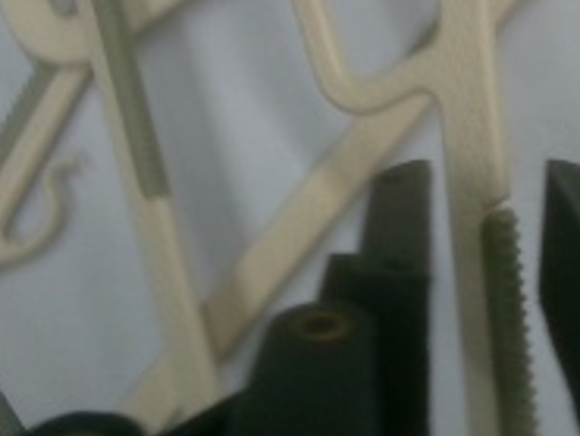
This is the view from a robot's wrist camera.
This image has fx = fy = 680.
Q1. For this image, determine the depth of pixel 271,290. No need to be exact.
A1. around 17 cm

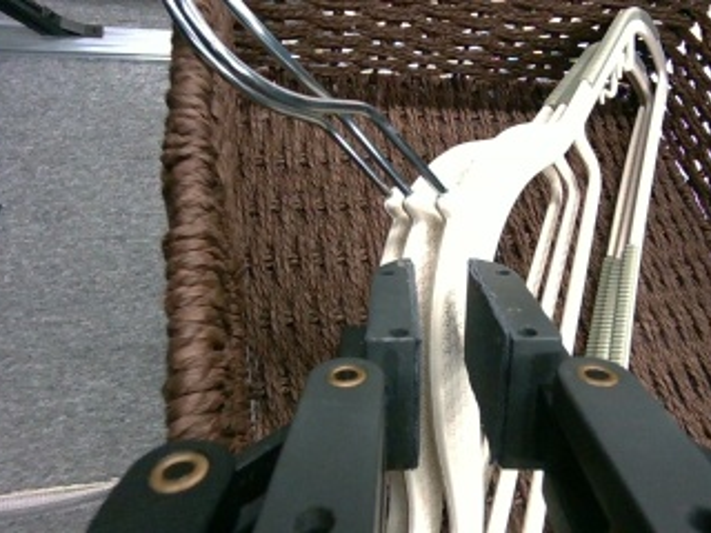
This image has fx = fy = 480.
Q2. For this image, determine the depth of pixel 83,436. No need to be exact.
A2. around 74 cm

